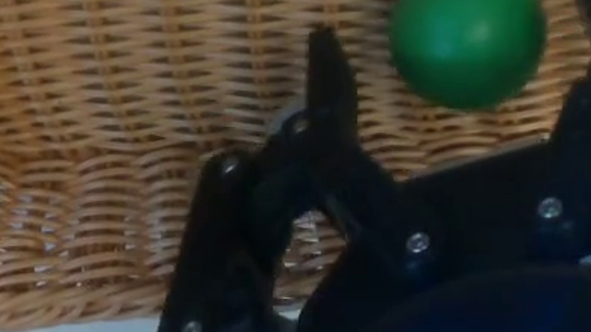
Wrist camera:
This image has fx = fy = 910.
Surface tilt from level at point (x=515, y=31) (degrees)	38°
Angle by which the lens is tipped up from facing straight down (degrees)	34°
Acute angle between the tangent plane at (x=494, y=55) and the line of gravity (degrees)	74°
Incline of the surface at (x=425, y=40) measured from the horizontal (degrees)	43°
